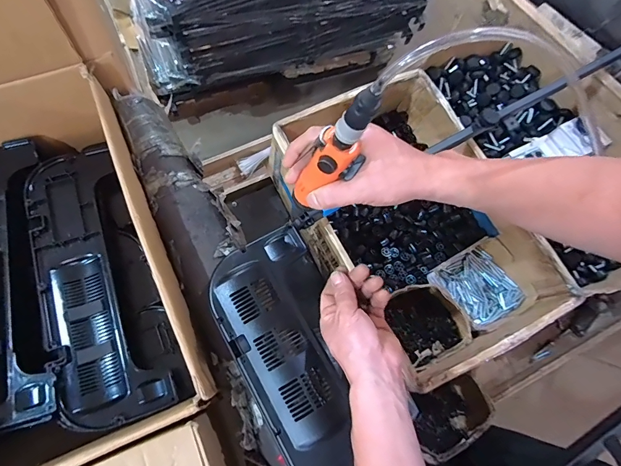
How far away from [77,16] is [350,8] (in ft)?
3.547

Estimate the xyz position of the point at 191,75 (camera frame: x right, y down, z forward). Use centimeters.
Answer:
(-44.1, -58.2, 132.0)

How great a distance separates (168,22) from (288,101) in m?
0.686

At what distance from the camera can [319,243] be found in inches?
26.68

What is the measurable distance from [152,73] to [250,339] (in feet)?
4.434

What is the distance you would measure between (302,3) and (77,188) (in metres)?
1.044

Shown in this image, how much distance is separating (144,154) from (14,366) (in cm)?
38.7

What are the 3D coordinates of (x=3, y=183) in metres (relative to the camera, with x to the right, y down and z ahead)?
(-0.551, -0.088, 0.605)

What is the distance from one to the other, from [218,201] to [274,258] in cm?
16.2

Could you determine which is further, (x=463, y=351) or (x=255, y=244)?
(x=463, y=351)

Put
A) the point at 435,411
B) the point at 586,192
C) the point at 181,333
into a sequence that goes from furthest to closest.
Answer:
the point at 435,411 > the point at 181,333 > the point at 586,192

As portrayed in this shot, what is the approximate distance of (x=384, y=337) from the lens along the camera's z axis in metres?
0.467

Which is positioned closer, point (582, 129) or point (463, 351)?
point (463, 351)

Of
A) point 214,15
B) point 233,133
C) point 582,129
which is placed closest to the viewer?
point 582,129

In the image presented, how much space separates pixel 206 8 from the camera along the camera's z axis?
118.9 centimetres

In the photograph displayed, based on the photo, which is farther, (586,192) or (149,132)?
(149,132)

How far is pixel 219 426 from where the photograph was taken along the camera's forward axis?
0.663 meters

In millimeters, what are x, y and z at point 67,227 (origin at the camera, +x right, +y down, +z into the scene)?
(-428, -9, 606)

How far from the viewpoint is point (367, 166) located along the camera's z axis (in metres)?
0.377

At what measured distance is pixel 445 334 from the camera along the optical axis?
2.399ft

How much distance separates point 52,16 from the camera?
0.483 meters

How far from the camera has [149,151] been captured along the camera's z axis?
2.027 ft

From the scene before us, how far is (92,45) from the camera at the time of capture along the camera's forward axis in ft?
1.884
